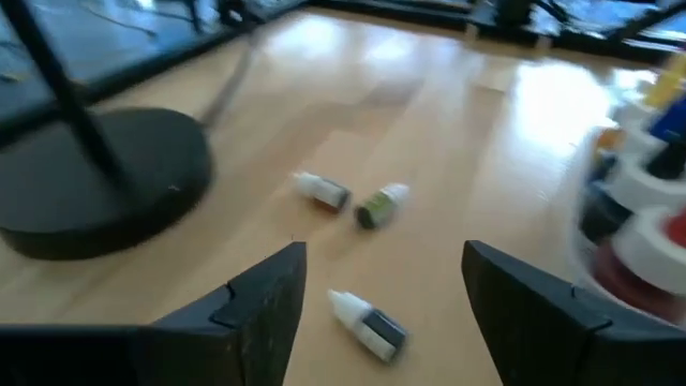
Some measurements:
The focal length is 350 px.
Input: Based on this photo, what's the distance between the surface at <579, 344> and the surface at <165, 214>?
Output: 24.0 centimetres.
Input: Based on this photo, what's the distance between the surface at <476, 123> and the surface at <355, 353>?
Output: 27.2 centimetres.
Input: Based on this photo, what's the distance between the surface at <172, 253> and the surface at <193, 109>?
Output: 19.4 centimetres.
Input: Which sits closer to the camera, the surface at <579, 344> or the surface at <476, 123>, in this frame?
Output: The surface at <579, 344>.
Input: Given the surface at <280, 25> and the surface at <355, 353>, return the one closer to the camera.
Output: The surface at <355, 353>.
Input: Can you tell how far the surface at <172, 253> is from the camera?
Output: 22.7 centimetres.
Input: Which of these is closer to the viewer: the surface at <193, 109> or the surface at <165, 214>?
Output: The surface at <165, 214>.
